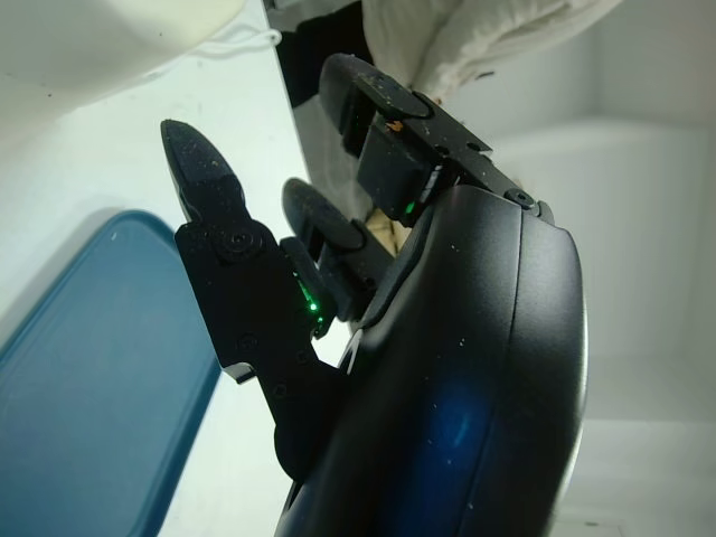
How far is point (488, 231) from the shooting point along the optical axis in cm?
6.8

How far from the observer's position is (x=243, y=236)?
0.081 meters

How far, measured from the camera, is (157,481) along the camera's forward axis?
277mm

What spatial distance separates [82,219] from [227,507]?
311mm

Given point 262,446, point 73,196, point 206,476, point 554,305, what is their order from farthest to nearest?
point 262,446
point 206,476
point 73,196
point 554,305

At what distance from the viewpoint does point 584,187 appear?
8.639 ft

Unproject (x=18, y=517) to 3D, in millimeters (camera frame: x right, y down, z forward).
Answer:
(-196, 152, 189)

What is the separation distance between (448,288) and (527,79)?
10.776ft

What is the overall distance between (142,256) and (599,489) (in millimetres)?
3488

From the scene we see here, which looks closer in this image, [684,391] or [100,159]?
[100,159]

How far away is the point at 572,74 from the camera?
2.541 m

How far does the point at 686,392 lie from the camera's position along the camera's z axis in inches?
99.47

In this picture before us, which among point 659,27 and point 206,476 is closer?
point 206,476

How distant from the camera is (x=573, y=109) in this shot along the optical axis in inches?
101.42

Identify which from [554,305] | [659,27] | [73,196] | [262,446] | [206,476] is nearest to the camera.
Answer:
[554,305]

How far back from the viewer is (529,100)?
2.649 metres

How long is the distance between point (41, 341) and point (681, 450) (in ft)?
11.909

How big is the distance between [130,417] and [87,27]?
0.267 m

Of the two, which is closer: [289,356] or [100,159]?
[289,356]

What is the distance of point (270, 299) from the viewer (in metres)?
0.075

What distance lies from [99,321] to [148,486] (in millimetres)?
143

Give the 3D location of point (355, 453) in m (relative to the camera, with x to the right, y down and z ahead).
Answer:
(0.001, 0.031, 0.054)

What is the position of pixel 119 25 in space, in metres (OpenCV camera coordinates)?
(-0.071, -0.074, 0.103)
